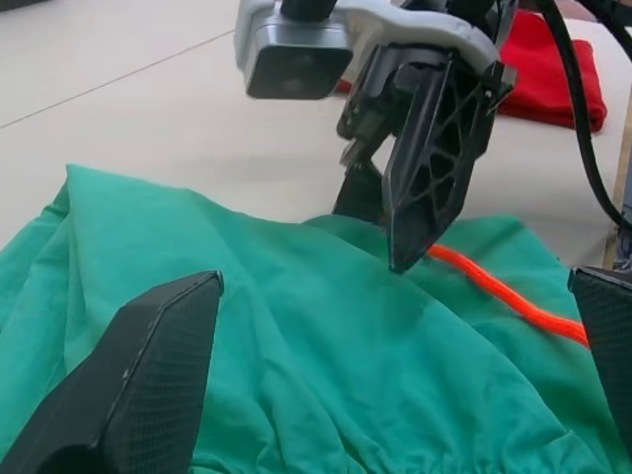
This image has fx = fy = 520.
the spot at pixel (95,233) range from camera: 20.5cm.
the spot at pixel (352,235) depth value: 23.9cm.
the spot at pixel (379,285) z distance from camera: 20.0cm.
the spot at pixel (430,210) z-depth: 19.1cm.
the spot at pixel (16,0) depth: 56.9cm.
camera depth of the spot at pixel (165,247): 18.0cm.
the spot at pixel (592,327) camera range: 9.1cm.
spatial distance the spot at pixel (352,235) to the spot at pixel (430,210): 5.6cm.
